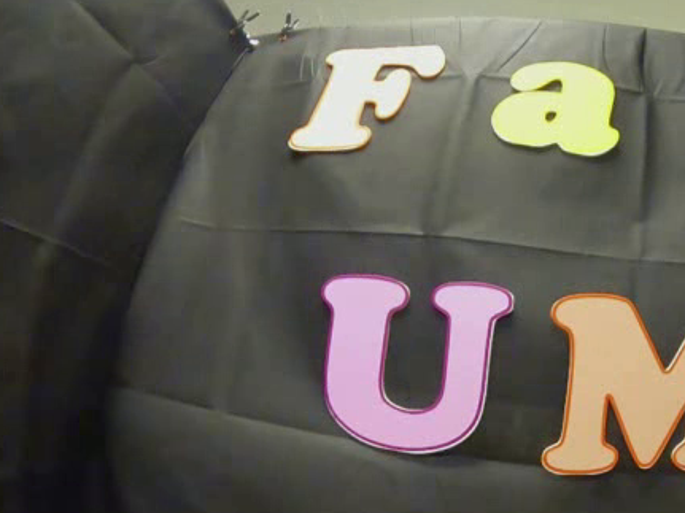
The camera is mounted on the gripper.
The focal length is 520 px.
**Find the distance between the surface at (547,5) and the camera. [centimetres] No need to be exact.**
about 213 centimetres

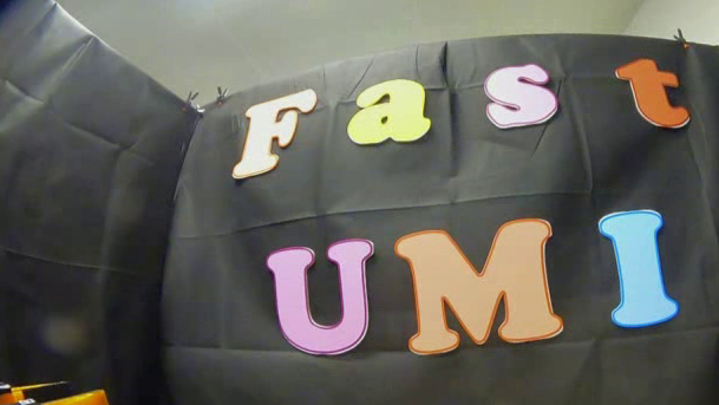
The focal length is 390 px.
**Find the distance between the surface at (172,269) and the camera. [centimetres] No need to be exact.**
about 114 centimetres

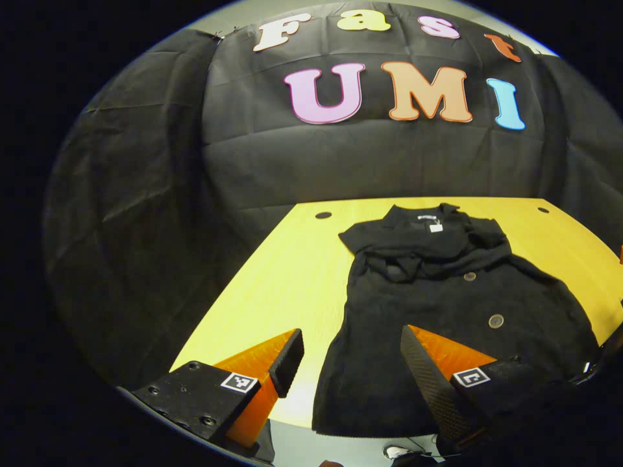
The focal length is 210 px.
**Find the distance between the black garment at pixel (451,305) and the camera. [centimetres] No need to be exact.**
about 23 centimetres

